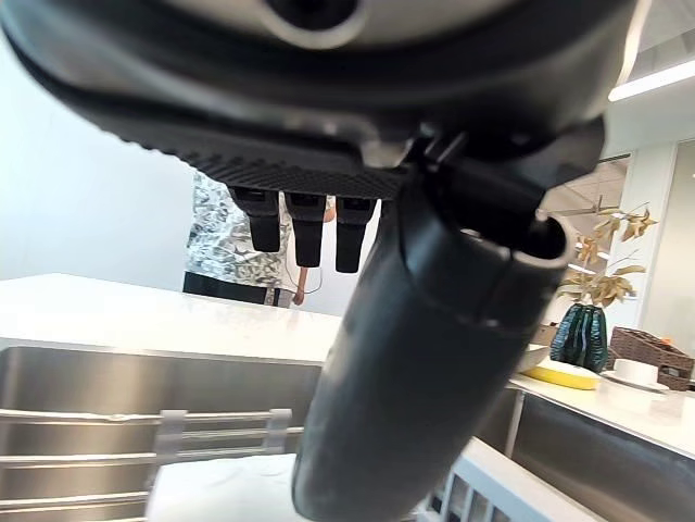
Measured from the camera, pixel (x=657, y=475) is 39 centimetres away.
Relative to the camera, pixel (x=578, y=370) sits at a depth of 80 centimetres.
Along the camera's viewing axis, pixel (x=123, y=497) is 25 centimetres out.
